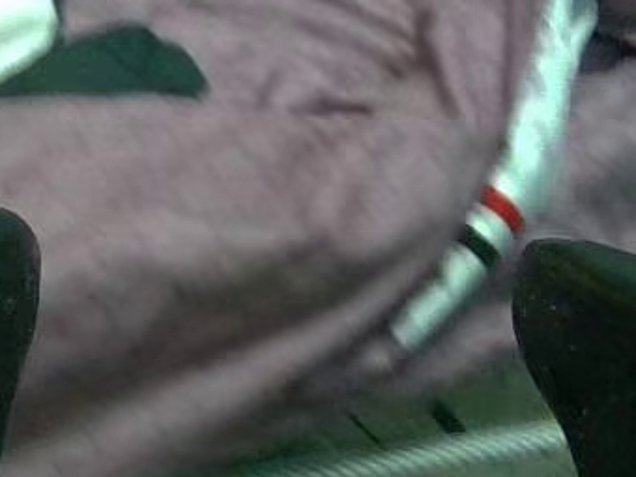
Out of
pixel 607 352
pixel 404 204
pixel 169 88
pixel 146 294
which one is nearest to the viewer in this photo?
pixel 607 352

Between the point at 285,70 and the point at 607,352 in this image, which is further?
the point at 285,70

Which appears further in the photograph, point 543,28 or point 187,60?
point 187,60

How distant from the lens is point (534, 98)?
11.47 inches

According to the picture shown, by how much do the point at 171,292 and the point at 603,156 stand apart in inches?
7.83

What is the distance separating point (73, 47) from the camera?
349mm

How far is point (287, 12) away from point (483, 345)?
21.1 cm

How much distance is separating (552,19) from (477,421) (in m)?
0.175

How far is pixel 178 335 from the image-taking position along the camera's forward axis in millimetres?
239

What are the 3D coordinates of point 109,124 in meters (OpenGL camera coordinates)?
(-0.080, 0.044, -0.282)

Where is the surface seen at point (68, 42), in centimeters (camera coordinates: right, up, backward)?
(-12.0, 9.5, -35.1)

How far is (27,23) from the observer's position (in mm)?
349

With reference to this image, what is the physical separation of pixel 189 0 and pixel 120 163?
0.163 meters

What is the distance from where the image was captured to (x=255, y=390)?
0.836ft

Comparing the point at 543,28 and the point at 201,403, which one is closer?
the point at 201,403

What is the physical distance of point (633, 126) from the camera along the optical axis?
1.156ft

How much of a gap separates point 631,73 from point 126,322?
28.4cm

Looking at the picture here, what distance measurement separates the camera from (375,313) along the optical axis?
26.5 cm

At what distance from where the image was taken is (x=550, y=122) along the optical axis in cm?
29.3

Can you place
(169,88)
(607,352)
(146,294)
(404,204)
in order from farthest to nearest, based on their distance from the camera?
(169,88) → (404,204) → (146,294) → (607,352)

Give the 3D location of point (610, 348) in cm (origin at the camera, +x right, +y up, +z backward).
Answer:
(3.0, -1.1, -8.3)

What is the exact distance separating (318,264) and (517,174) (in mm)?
85

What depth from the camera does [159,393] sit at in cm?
24.6
